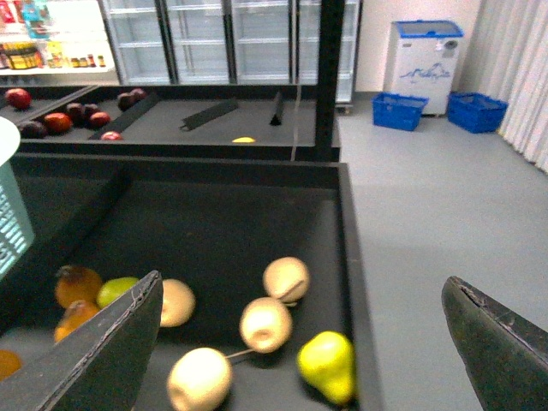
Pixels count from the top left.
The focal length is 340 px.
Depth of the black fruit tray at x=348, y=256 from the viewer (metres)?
0.623 metres, roughly.
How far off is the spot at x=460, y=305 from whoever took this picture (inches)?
Looks like 3.6 inches.
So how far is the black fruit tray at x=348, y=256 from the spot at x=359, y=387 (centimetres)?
Estimated: 25.4 centimetres.
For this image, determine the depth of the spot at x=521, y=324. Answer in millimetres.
77 millimetres.
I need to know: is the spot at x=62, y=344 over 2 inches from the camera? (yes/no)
yes
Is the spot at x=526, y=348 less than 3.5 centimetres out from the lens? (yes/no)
no
